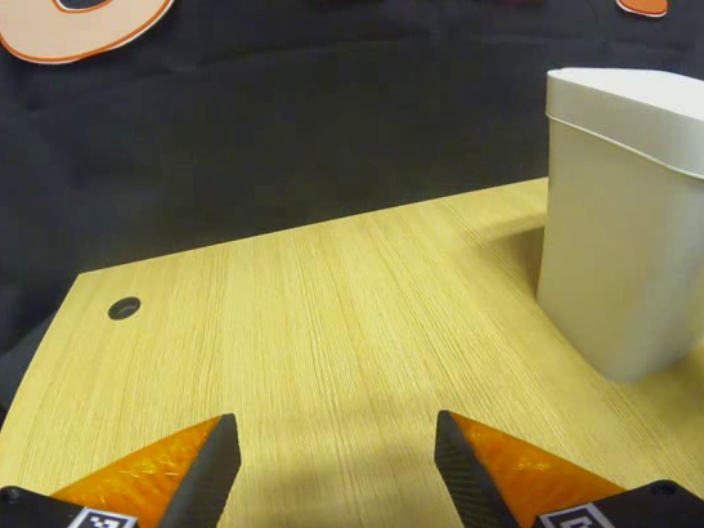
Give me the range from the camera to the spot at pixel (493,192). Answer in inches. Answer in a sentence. From the viewpoint of this photo, the spot at pixel (493,192) is 24.8 inches away.
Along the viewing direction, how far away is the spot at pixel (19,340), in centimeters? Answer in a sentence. Relative to the camera, the spot at pixel (19,340) sits at a depth of 49.6 centimeters.
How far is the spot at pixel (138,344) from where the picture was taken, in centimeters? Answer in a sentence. The estimated depth of the spot at pixel (138,344) from the camera is 45.5 centimeters.
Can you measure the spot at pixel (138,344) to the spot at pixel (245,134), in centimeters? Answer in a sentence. The spot at pixel (138,344) and the spot at pixel (245,134) sit about 33.3 centimeters from each other.
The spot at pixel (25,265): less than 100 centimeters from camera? yep
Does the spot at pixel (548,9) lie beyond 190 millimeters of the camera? yep
